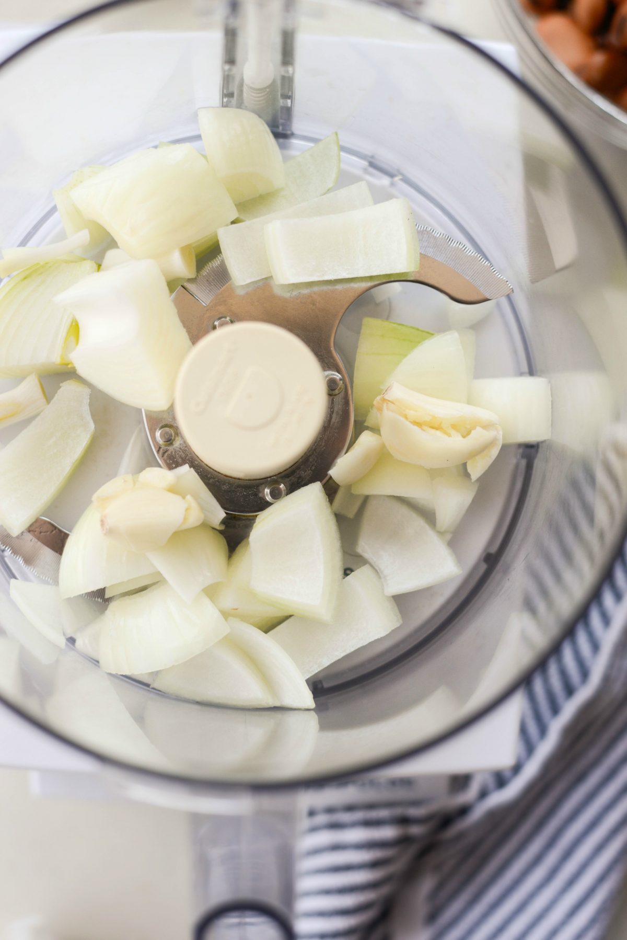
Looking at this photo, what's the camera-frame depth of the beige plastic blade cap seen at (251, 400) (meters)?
approximately 0.358 meters
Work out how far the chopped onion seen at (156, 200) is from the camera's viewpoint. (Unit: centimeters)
approximately 36.6 centimeters
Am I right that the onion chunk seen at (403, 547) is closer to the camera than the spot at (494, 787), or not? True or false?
true
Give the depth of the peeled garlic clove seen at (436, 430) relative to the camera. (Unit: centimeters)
approximately 36.1 centimeters
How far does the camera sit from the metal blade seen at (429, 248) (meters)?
approximately 0.392 meters
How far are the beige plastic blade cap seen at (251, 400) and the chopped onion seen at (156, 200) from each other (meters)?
approximately 0.066 meters
